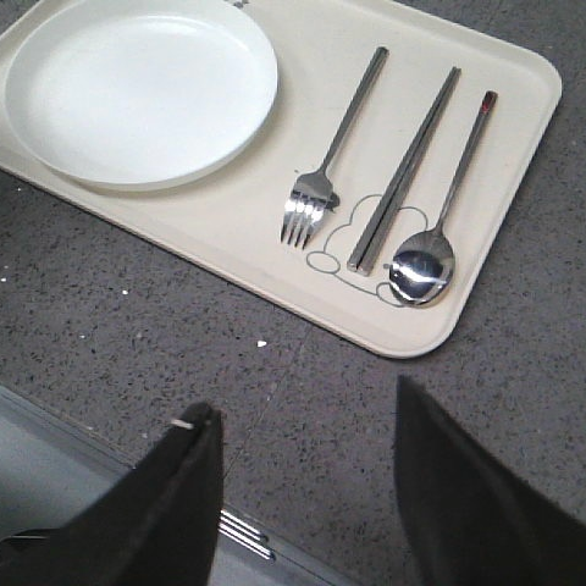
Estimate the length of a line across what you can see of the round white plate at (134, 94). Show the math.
Physical span ≈ 18.1 cm
Edge pixels: (5, 95), (274, 95)
Span in the image = 274 − 5 = 269 px
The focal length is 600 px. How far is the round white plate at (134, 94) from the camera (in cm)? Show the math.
Distance from the camera = focal length × physical span ÷ span in the image = 600 × 18.1 ÷ 269 = 40.4 cm
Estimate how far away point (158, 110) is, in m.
0.420
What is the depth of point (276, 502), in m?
0.302
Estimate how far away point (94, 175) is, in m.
0.391
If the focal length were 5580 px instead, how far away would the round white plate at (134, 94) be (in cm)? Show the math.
Distance from the camera = focal length × physical span ÷ span in the image = 5580 × 18.1 ÷ 269 = 375.5 cm
